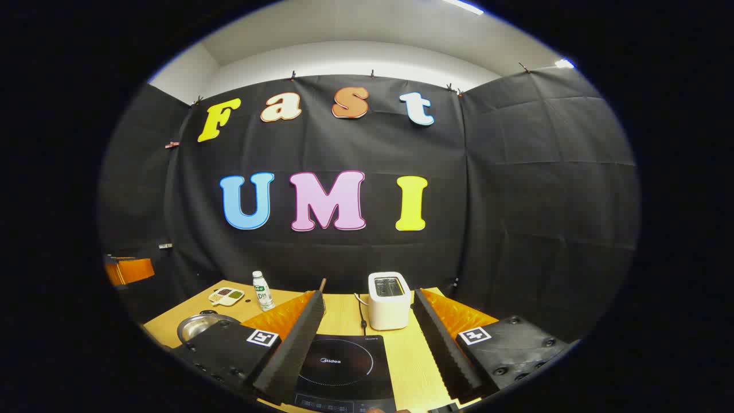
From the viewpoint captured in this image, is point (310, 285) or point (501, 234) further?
point (310, 285)

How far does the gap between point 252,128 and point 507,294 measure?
1686 millimetres

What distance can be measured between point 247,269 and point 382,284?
0.78 meters

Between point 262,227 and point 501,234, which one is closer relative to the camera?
point 501,234

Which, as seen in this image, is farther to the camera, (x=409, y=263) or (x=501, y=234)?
(x=409, y=263)

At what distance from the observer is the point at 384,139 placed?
0.90m

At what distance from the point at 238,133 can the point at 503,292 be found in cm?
173.1

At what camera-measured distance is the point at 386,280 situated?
0.62m

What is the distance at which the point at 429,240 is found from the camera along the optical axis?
95.4cm

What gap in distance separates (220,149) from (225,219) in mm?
467

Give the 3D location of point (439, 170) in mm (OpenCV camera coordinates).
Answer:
(394, -256, 941)

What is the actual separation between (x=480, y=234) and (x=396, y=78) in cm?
121.0

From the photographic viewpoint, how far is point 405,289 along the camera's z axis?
517mm

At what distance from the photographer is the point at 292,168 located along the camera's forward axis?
0.84 meters

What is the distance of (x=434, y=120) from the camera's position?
0.93 m

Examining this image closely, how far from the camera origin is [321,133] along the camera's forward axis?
2.802 feet

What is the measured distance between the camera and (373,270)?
92.4cm

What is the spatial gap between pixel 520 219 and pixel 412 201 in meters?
0.57

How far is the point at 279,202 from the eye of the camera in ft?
2.77

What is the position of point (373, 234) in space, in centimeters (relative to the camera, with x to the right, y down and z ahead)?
(2.7, 13.3, 91.6)

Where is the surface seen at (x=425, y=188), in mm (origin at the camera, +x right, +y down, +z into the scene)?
(305, -139, 936)
